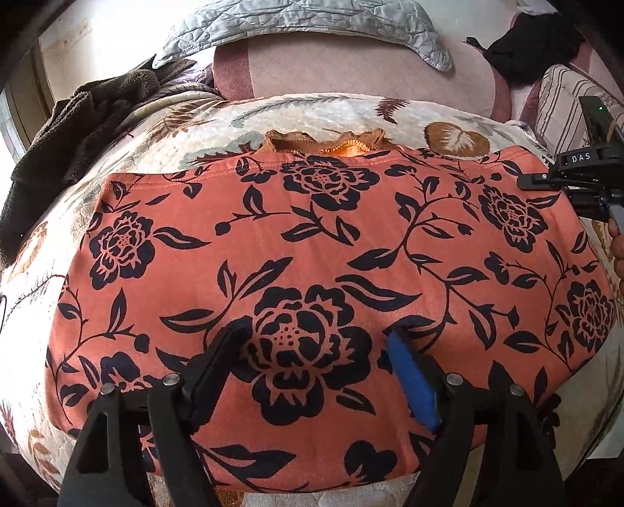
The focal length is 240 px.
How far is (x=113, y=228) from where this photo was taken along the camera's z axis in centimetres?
15.4

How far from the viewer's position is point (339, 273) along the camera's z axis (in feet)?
0.447

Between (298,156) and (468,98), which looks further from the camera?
(468,98)

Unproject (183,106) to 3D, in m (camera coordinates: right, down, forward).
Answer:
(-0.263, -0.333, 0.360)

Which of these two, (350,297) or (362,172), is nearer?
(350,297)

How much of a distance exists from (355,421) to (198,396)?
6.9 cm

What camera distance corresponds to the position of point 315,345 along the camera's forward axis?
113 mm

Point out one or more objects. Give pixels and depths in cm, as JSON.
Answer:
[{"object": "orange floral garment", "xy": [312, 242], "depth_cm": 14.9}, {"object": "leaf-patterned bedspread", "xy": [319, 113], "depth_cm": 31.3}]

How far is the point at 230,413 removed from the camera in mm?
94

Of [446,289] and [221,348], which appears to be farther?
[446,289]

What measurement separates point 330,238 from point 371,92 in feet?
1.569

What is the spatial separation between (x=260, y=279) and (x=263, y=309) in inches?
0.75

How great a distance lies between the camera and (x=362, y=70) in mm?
380

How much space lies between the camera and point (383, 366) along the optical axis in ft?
0.353

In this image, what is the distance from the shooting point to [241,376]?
0.105 meters

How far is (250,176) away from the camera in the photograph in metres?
0.187

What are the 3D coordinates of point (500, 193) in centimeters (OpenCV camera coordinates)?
(18.9, -7.4, 17.5)

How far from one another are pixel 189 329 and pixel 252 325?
0.036m
